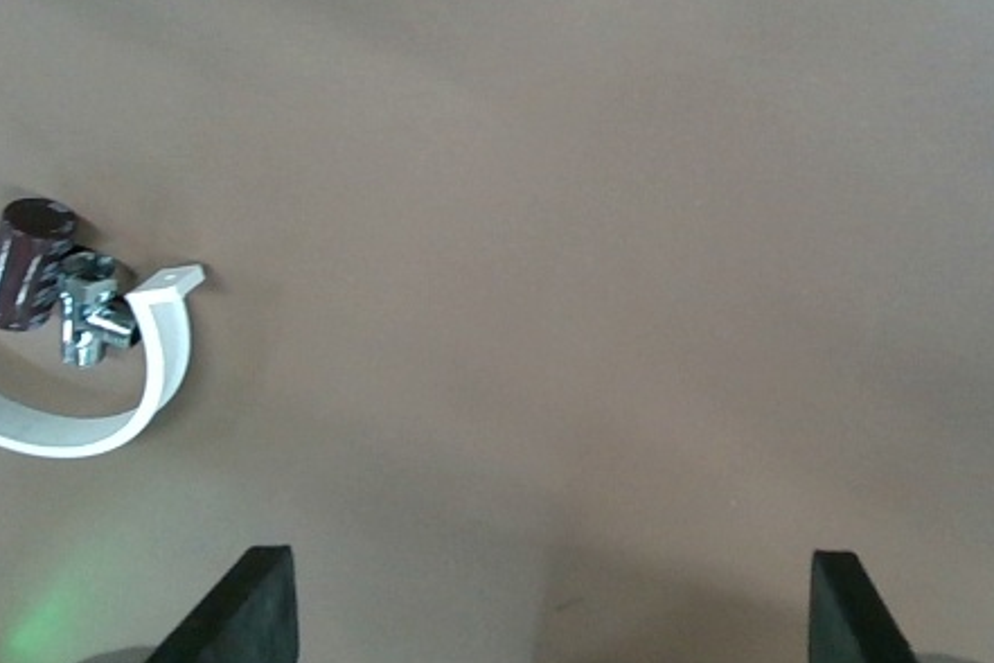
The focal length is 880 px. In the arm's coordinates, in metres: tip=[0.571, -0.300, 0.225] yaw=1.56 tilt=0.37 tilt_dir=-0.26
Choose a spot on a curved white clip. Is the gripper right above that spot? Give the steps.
Curved white clip: pixel (37, 418)
Spot straight below the gripper: (631, 177)
Offset right in the image ≈ -0.319 m
Offset up in the image ≈ -0.141 m
Image right, in the arm's axes = (cos(yaw), sin(yaw)) = (cos(1.56), sin(1.56)) = (0.011, 1.000)
Image up, in the arm's axes = (-sin(yaw), cos(yaw)) = (-1.000, 0.011)
Move = offset right * image right + offset up * image up = -0.319 * (0.011, 1.000) + (-0.141) * (-1.000, 0.011) = (0.137, -0.321) m
Goal = tip + move = (0.571, -0.300) + (0.137, -0.321) = (0.708, -0.621) m
Length of the move = sqrt(0.137^2 + (-0.321)^2) = 0.349 m
Lined up (within 0.02 m)? 0.349 >= 0.02, so no
